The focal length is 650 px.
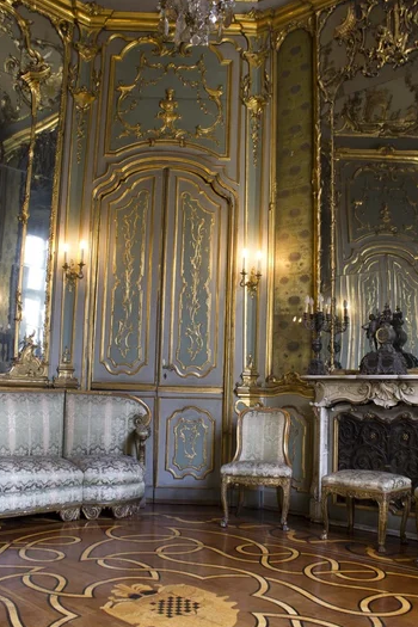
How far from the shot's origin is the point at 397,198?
499 cm

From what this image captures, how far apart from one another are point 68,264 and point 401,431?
3.17 m

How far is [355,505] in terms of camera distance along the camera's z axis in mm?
4826

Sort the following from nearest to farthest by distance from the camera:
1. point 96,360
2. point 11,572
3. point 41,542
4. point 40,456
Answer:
point 11,572
point 41,542
point 40,456
point 96,360

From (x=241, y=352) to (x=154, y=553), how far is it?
2.35m

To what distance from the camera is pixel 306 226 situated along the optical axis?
18.5 ft

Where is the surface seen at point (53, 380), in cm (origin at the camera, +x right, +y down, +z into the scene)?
(-136, 58, 570)

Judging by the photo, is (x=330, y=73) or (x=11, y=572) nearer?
(x=11, y=572)

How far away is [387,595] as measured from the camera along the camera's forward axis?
10.1 feet

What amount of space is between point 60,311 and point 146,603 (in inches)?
134

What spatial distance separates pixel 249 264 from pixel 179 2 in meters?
2.47

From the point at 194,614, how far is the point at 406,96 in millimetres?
4144

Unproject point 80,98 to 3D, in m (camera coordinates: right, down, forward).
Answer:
(-1.20, -2.02, 6.10)

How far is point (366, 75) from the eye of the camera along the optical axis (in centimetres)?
541

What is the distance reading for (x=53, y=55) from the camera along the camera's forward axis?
602cm

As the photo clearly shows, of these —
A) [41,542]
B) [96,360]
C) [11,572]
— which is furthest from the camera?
[96,360]

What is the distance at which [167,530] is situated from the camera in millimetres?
4424

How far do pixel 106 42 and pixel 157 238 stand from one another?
79.1 inches

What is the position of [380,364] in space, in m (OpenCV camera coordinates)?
(1.23, 0.37, 4.67)

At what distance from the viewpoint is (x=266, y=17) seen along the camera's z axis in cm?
610

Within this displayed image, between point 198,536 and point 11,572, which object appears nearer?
point 11,572

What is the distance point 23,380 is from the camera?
5.48m

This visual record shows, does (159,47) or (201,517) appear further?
(159,47)
